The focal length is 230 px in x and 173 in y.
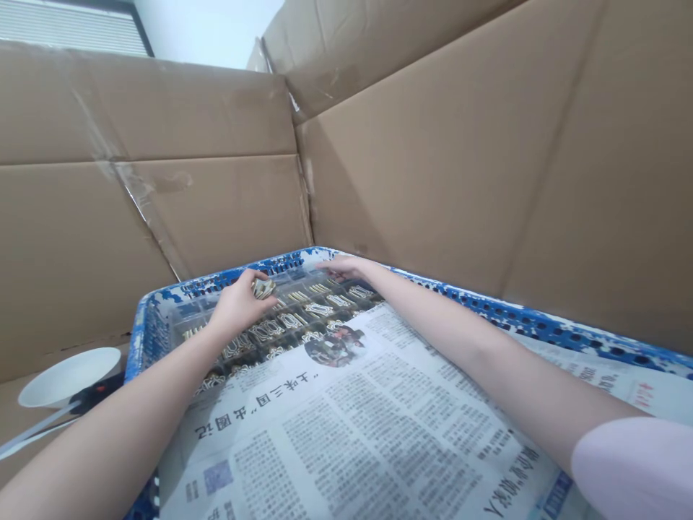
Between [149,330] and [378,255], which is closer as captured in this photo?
[149,330]

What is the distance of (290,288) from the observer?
53.7 cm

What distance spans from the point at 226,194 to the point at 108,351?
0.443m

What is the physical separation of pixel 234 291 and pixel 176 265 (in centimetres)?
27.0

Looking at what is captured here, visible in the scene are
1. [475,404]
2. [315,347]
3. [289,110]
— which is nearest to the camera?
[475,404]

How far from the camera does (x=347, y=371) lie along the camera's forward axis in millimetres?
258

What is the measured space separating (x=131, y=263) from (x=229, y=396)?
1.238 feet

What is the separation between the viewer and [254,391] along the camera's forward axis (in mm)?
228

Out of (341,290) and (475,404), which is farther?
(341,290)

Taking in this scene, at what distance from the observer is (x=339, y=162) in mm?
443

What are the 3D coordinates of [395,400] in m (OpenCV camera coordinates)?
(0.045, 0.179, 0.231)

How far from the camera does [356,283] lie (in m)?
0.479

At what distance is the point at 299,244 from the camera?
0.601 m

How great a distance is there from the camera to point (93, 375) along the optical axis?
287 millimetres

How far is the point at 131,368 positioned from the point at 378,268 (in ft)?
1.146

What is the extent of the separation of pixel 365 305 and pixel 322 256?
0.234 metres

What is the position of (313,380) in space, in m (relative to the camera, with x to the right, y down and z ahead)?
(-0.036, 0.173, 0.246)

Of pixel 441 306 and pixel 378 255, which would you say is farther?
pixel 378 255

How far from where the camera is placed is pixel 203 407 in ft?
0.659

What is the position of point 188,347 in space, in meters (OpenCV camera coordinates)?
(-0.152, 0.112, 0.200)

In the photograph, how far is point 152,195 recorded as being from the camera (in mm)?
368

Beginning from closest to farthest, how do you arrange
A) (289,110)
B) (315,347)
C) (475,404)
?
(475,404)
(315,347)
(289,110)

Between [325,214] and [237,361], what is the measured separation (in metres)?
0.434
